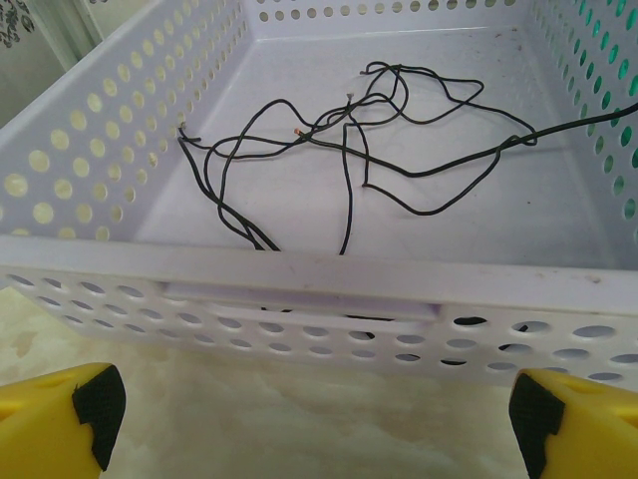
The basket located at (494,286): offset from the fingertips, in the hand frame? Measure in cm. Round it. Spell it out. right by four centimetres / up by three centimetres / back by zero centimetres
